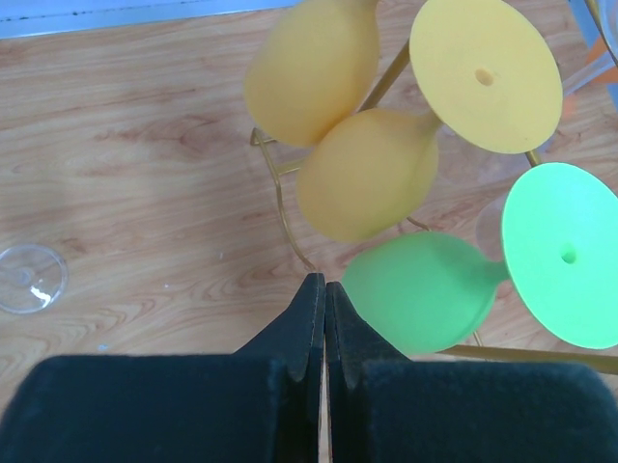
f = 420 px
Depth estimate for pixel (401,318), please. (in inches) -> It's roughly 9.2 in from the lens.
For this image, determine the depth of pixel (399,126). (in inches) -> Somewhere near 9.0 in.
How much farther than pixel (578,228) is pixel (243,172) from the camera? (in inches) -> Roughly 12.7 in farther from the camera.
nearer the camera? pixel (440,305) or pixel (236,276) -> Should be pixel (440,305).
